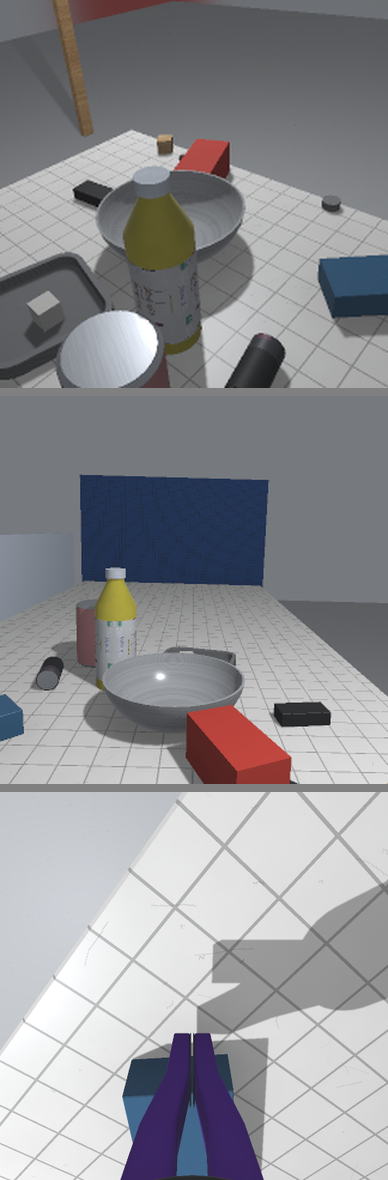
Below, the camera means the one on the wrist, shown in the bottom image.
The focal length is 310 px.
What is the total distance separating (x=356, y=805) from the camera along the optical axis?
13.1 cm

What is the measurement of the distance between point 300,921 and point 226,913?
3.7 centimetres

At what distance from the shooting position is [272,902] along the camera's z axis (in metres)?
0.149

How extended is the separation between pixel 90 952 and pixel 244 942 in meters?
0.078

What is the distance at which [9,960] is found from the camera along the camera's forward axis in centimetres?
86.4

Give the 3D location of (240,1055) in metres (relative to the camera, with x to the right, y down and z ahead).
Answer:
(0.028, 0.042, 0.191)

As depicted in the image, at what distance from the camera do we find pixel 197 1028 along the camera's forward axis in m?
0.181

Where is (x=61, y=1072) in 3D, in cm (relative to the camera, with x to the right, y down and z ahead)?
(-8.2, 5.4, 19.5)

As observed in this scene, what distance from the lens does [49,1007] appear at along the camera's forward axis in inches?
6.87

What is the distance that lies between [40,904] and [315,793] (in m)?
0.807

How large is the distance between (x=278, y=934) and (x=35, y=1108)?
0.190 metres

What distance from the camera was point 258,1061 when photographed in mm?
193

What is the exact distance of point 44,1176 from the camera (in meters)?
0.242

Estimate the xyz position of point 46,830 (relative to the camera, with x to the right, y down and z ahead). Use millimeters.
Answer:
(-336, -357, 721)

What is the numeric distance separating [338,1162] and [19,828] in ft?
2.807

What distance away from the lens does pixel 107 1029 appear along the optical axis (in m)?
0.181

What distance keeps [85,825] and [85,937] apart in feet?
2.246

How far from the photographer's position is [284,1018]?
0.179 m
